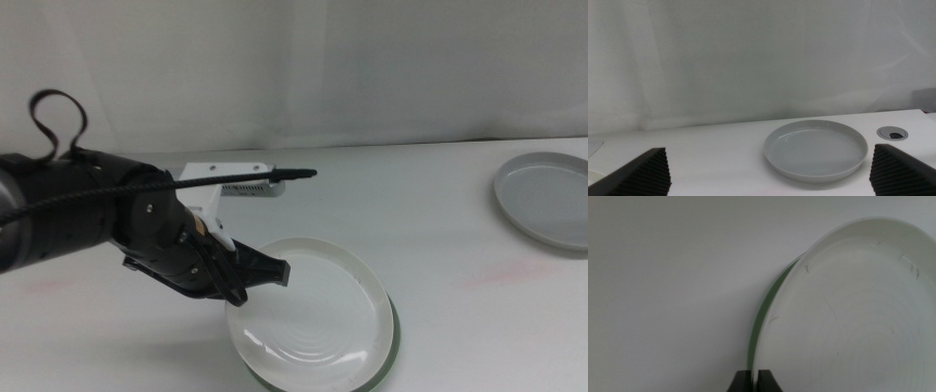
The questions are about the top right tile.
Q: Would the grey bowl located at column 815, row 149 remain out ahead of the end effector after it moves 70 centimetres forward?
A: no
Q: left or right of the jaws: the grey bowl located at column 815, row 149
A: Right!
